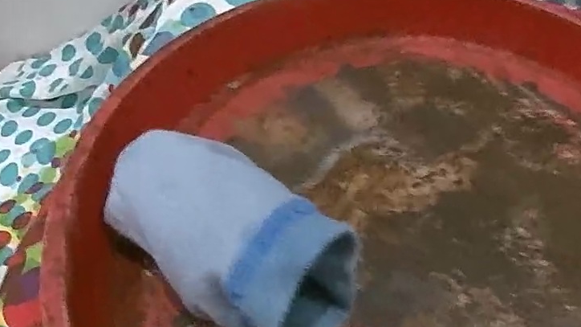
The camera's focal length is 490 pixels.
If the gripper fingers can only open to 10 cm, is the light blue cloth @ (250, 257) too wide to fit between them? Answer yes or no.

No

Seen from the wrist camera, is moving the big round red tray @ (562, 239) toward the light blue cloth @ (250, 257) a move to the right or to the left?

Left

